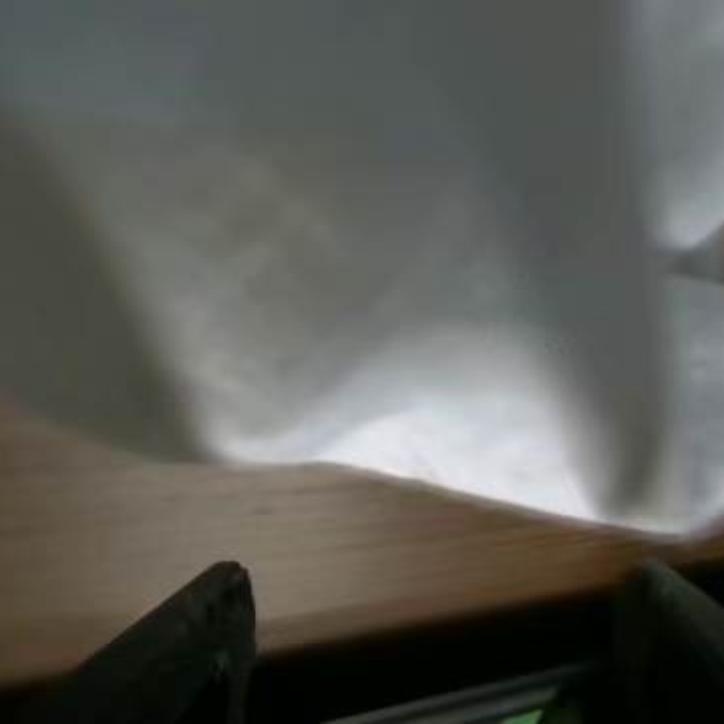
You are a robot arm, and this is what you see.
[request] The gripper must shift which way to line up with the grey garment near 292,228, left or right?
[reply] left
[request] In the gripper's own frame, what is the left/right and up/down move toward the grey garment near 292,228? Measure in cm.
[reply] left by 2.0 centimeters / up by 4.8 centimeters
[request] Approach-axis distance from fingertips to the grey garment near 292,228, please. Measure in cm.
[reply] 2.4 centimeters
